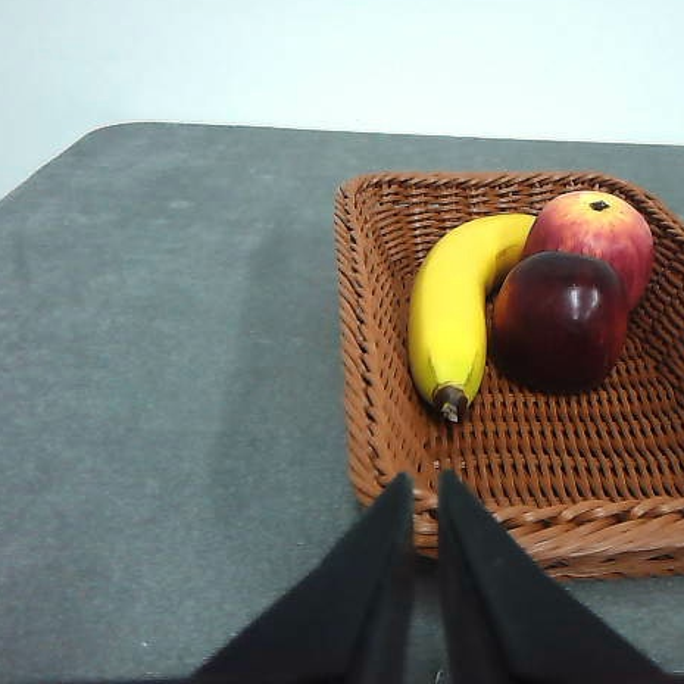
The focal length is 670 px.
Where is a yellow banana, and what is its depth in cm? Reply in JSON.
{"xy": [456, 309], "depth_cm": 31.4}
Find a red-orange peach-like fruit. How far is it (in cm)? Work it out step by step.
Pixel: (592, 231)
Edge pixels: (542, 210), (650, 270)
Apparent size = √((650 − 542)² + (270 − 210)²) = 124 px
Actual size ≈ 6.4 cm
Distance = focal length × actual size / apparent size = 670 × 6.4 / 124 = 34.6 cm
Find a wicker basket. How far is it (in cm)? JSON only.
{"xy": [680, 419], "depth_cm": 31.2}
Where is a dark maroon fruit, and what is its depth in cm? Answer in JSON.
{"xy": [558, 319], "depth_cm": 29.5}
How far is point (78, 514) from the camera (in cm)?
25.8
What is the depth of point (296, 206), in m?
0.53
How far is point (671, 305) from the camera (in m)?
0.35
